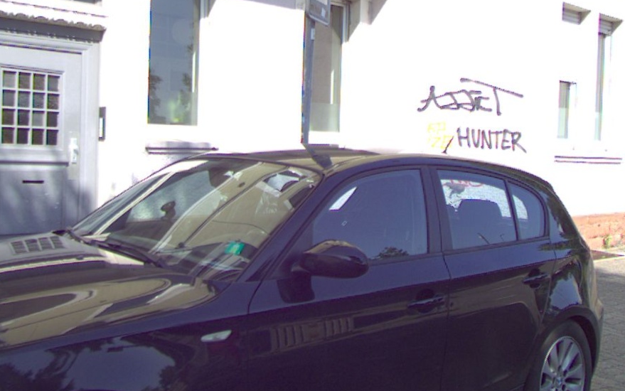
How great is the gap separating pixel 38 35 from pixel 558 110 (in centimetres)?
704

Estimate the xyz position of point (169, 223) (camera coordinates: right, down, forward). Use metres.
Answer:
(-0.74, 0.14, 3.58)

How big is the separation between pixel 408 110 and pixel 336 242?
18.5 feet

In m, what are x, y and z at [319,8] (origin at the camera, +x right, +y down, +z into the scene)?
(0.04, -1.25, 4.90)

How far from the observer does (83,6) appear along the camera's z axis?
23.5 ft

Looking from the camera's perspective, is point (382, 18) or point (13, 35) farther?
point (382, 18)

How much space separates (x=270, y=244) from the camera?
4082 mm

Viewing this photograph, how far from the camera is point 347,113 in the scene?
33.9 ft

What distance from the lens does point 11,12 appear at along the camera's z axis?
662cm

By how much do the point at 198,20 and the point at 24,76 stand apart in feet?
7.96

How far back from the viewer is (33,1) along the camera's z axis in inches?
266

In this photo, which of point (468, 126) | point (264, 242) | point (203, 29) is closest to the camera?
point (264, 242)

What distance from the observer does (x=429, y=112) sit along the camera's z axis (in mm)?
9817

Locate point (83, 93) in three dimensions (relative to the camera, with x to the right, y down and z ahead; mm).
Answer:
(-2487, -1065, 7424)

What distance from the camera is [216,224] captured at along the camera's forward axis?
379 centimetres

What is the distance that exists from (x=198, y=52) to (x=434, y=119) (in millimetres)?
3365

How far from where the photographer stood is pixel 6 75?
687 cm

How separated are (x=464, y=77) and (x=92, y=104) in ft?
16.5

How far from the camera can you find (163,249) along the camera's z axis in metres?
3.76

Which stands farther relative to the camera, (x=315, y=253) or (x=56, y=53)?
(x=56, y=53)

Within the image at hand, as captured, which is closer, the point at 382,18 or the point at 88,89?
the point at 88,89

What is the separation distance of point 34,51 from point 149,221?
4.79m

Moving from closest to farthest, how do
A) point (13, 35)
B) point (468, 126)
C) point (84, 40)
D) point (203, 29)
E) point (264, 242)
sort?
1. point (264, 242)
2. point (13, 35)
3. point (84, 40)
4. point (203, 29)
5. point (468, 126)
